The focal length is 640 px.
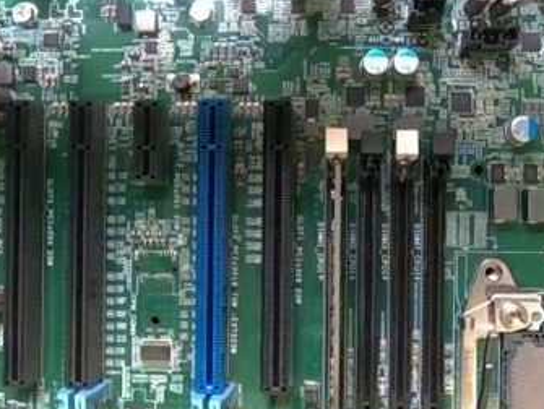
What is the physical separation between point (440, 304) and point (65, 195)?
0.125 meters

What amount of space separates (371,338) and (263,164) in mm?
64

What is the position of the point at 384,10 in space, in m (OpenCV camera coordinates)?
(0.036, -0.062, 0.203)

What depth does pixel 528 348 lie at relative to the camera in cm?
19.6

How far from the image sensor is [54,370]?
0.692 feet

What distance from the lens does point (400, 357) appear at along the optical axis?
0.199 meters

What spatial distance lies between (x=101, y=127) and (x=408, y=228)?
0.103 meters

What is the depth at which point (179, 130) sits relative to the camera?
0.684 feet

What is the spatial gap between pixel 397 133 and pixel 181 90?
71mm

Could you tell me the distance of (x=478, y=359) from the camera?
198mm

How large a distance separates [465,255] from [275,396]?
0.247 ft

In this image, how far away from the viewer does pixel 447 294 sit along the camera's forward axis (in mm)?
200

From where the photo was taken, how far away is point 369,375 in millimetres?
200

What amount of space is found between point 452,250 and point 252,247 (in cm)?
6.3

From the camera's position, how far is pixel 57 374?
0.211 metres

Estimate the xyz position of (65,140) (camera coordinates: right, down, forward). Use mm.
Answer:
(-67, -21, 212)

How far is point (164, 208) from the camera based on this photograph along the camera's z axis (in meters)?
0.209

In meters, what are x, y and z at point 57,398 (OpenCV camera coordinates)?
(-0.064, 0.058, 0.195)
